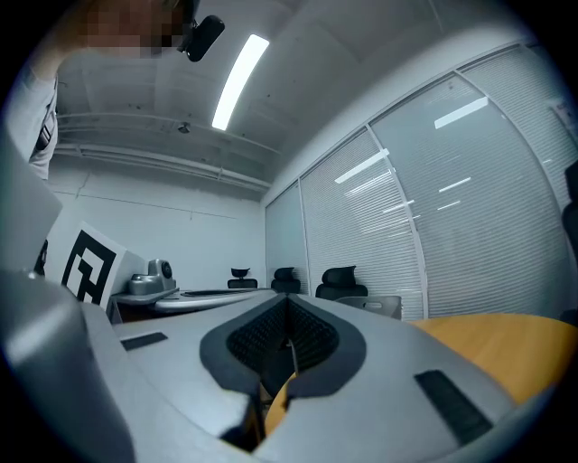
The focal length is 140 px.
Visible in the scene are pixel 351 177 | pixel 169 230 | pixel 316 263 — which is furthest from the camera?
pixel 169 230

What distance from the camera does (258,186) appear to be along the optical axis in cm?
251.7

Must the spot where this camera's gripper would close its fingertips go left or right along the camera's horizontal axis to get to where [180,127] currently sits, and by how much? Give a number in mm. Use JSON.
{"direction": "left", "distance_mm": 1393}

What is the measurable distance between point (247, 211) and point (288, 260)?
1.38 meters

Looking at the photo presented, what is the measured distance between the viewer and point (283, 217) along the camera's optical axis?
2.03m

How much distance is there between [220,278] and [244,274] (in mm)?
395

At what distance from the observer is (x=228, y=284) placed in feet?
6.28

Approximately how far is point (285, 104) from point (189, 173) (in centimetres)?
194.3

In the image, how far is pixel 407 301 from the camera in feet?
2.18

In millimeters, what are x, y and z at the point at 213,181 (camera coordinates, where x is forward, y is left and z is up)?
(2426, 1513, 905)

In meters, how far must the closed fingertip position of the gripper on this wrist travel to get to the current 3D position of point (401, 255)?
1.02

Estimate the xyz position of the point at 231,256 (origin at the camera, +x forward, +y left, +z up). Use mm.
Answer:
(2186, 990, -502)

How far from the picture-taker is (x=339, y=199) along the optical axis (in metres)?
1.26

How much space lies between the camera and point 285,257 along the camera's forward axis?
1.83 meters

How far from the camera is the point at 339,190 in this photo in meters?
1.27

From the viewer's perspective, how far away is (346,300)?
1.756ft

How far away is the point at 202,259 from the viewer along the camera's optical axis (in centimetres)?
193.4

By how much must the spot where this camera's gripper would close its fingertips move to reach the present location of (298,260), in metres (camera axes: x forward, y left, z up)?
(1.503, -0.111, -0.357)

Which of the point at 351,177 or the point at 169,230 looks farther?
the point at 169,230

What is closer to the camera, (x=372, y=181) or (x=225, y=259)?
(x=372, y=181)

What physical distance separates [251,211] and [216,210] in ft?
2.21

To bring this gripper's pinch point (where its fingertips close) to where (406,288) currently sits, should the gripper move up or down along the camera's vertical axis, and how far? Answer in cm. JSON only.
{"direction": "down", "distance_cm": 35.2}

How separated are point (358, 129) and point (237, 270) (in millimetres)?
2529

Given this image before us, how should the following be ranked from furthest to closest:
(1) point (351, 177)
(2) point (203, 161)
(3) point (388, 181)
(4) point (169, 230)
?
1. (2) point (203, 161)
2. (4) point (169, 230)
3. (1) point (351, 177)
4. (3) point (388, 181)

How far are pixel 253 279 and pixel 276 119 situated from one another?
282.0 cm

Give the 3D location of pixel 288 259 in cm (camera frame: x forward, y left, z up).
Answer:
(178.1, 1.7, -42.9)

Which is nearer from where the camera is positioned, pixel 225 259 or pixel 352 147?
pixel 352 147
